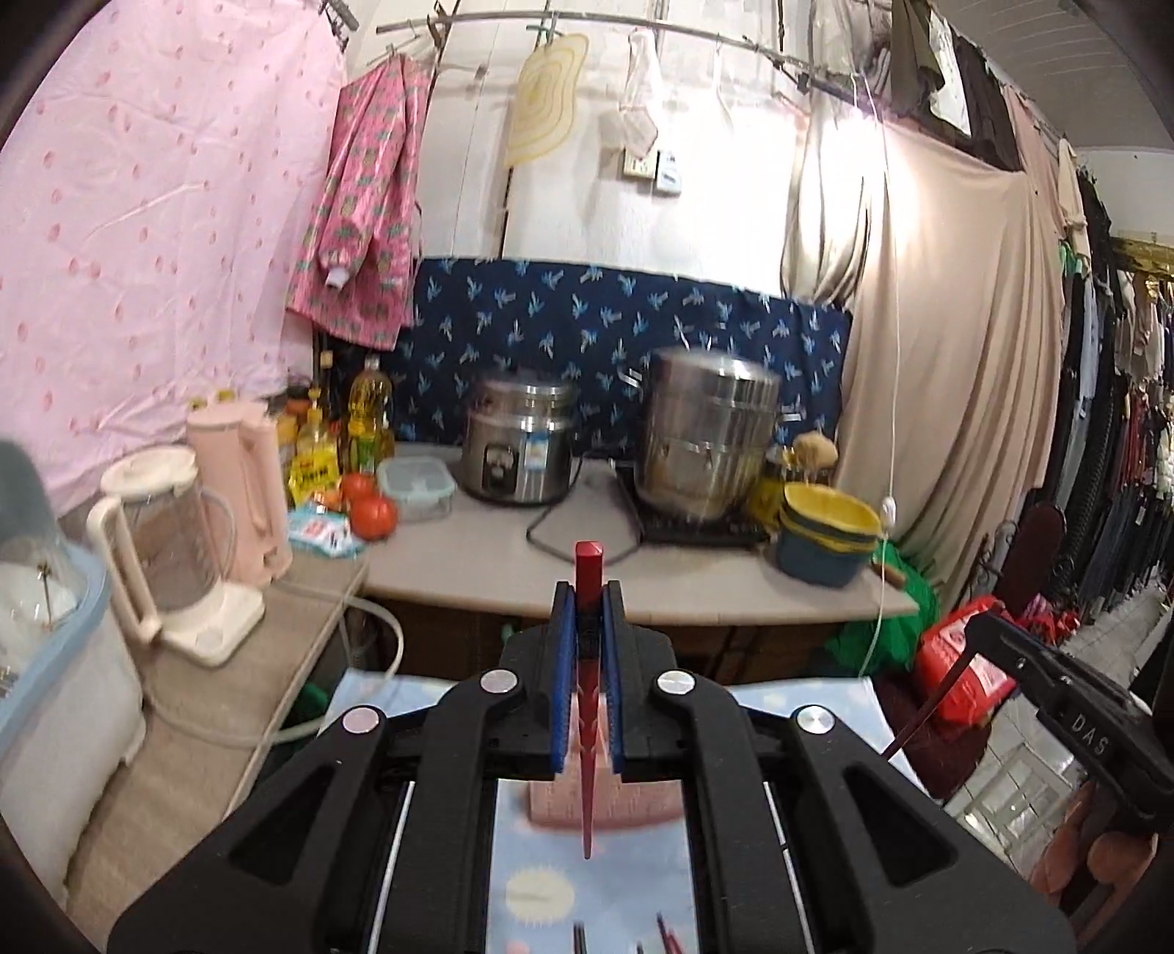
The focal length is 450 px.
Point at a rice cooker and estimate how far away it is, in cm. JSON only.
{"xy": [517, 458], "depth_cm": 87.9}
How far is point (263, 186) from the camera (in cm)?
60.2
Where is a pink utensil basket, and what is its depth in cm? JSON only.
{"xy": [639, 806], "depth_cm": 33.7}
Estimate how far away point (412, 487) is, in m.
0.81
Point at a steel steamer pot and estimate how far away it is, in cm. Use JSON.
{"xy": [704, 434], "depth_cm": 80.0}
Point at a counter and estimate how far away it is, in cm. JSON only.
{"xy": [704, 587], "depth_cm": 75.5}
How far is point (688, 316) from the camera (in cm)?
107.4
